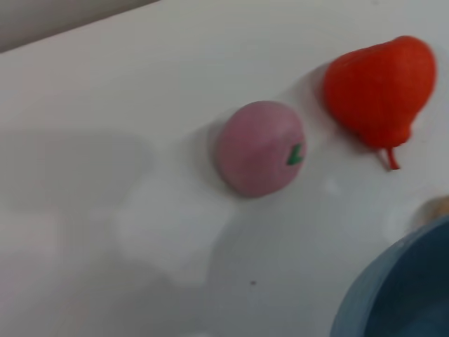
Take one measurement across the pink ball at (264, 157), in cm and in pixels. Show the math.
Real span ~ 6.1 cm
Edge pixels: (240, 109), (280, 189)
Apparent span = sqrt((280 - 240)**2 + (189 - 109)**2) = 89 px
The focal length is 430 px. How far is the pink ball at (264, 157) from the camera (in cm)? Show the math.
Depth = focal length * real span / apparent span = 430 * 6.1 / 89 = 29.5 cm
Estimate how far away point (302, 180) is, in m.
0.32
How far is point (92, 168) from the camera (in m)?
0.28
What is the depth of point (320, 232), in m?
0.31
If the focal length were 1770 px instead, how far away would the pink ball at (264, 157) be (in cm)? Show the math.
Depth = focal length * real span / apparent span = 1770 * 6.1 / 89 = 121.3 cm
